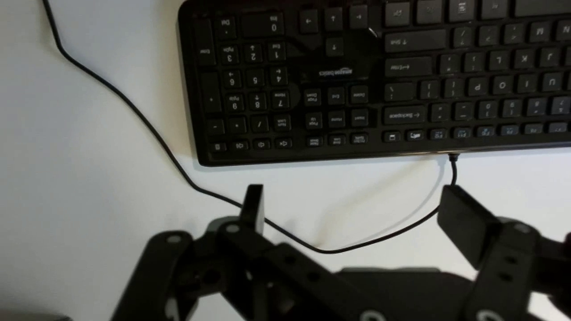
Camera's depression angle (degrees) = 70
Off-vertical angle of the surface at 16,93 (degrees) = 90
